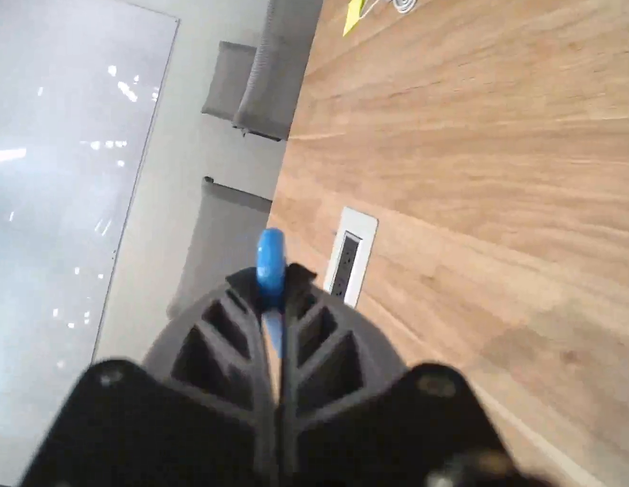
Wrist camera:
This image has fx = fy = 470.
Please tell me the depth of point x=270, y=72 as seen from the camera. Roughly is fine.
1.16 m

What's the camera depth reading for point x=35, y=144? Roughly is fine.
2.49 m

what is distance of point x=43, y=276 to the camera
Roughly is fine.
2.64 m

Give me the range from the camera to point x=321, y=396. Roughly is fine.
0.09 m

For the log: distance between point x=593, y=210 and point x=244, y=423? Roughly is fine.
0.27 m

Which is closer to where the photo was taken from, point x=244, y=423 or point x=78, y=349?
point x=244, y=423

